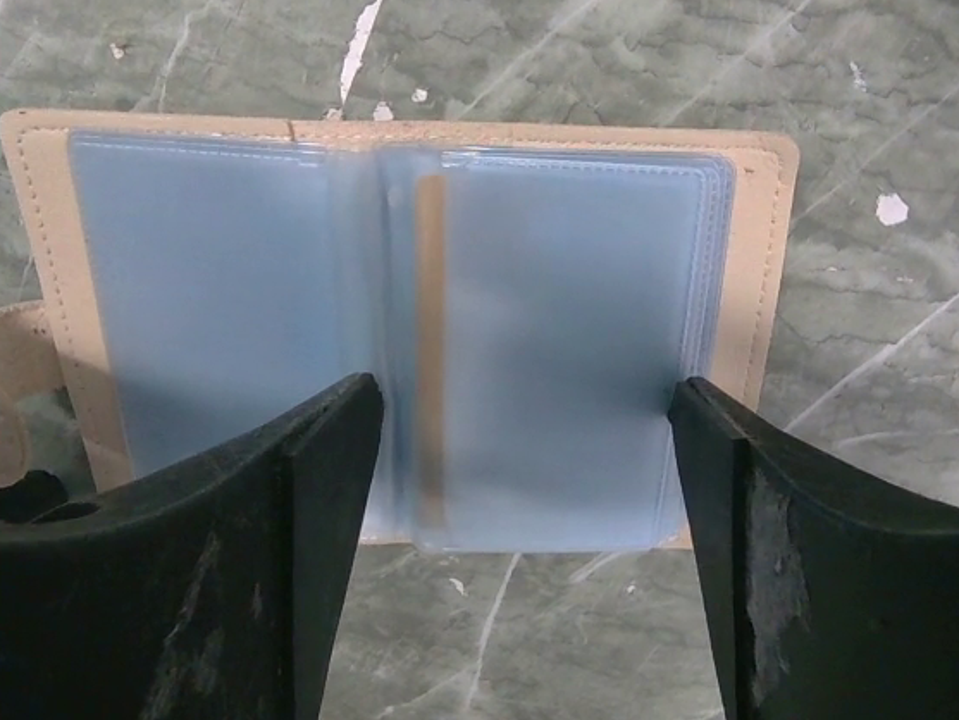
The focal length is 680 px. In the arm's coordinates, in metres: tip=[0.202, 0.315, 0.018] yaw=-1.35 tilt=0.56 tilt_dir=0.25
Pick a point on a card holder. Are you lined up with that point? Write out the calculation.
Card holder: at (403, 333)
Spot straight below the gripper: (538, 376)
Offset right in the picture ≈ -0.030 m
Offset up in the picture ≈ 0.011 m
Picture right, in the arm's axes = (cos(yaw), sin(yaw)) = (cos(-1.35), sin(-1.35)) = (0.219, -0.976)
Picture up, in the arm's axes = (-sin(yaw), cos(yaw)) = (0.976, 0.219)
Move = offset right * picture right + offset up * picture up = -0.030 * (0.219, -0.976) + 0.011 * (0.976, 0.219) = (0.004, 0.032) m
Goal = tip + move = (0.202, 0.315) + (0.004, 0.032) = (0.206, 0.347) m
Length of the move = sqrt(0.004^2 + 0.032^2) = 0.032 m
Lined up (within 0.02 m)? 0.032 >= 0.02, so no
